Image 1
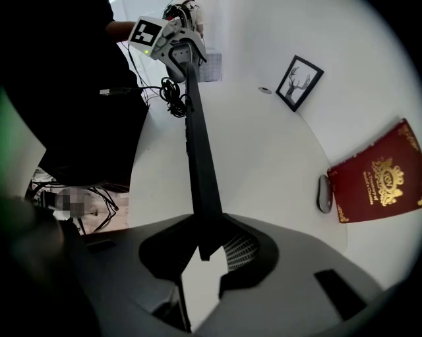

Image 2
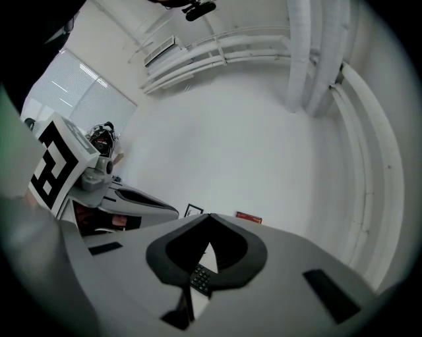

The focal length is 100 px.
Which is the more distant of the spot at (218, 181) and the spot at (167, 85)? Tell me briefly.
The spot at (167, 85) lies farther out.
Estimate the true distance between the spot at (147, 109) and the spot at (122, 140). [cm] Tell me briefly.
Looks like 95.2 centimeters.
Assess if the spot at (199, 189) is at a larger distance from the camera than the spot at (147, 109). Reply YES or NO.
NO
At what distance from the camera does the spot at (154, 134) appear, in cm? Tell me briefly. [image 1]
25.9 centimeters or so.
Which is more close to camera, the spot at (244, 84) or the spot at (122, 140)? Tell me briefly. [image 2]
Pretty sure it's the spot at (244, 84).
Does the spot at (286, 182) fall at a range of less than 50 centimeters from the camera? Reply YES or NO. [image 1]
YES
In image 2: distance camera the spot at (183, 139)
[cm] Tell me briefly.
I'd say 110.9 centimeters.
